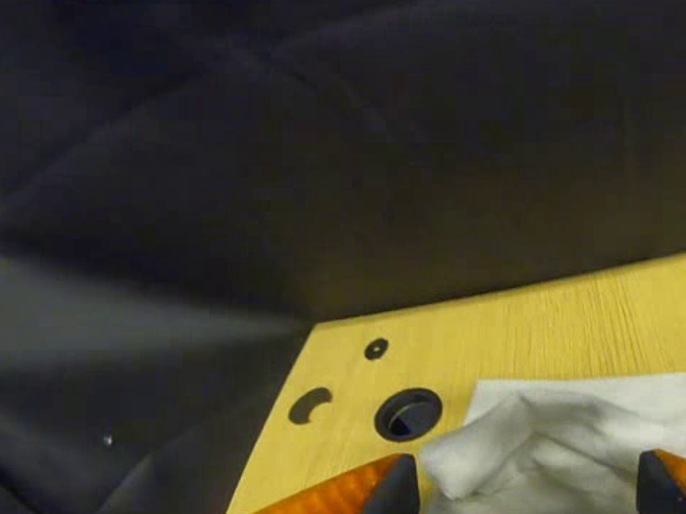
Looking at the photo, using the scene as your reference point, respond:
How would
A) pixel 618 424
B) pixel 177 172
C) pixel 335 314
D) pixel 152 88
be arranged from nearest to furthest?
pixel 618 424, pixel 152 88, pixel 177 172, pixel 335 314

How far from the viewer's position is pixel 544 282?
14.70 inches

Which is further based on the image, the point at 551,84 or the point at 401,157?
the point at 401,157

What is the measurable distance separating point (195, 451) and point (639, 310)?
52.3 cm

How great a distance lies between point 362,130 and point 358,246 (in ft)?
0.388

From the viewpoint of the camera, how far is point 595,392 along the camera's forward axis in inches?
9.52

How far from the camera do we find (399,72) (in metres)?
0.222

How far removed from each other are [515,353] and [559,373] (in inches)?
1.80

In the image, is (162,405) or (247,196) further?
(162,405)

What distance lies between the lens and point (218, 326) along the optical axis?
46.2cm

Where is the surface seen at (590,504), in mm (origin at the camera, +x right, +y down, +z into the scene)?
(109, 144, 175)

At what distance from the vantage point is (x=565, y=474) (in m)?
0.182

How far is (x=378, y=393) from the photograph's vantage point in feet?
1.185

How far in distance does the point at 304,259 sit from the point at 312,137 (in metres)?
0.133

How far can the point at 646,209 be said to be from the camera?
259mm

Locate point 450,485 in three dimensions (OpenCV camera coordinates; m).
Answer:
(0.041, 0.123, 0.191)

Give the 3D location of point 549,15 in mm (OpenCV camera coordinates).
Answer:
(86, -133, 175)

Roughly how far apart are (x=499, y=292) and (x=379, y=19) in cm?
28.9

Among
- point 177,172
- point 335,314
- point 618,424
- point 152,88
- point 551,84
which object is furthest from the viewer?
point 335,314

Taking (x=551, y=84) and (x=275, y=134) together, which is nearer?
(x=551, y=84)

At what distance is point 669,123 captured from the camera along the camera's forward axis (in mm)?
199

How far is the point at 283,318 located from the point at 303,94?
0.279 m

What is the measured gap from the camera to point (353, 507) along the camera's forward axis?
11.7 cm
